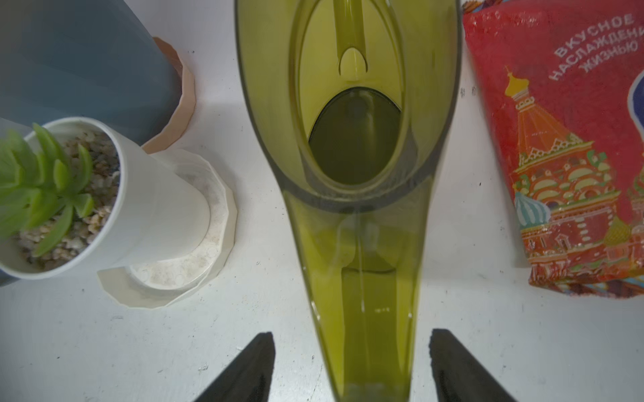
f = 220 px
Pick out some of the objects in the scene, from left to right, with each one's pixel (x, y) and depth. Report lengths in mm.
white plant pot: [156, 215], 144 mm
white plastic saucer: [159, 283], 212 mm
red snack package: [561, 82], 172 mm

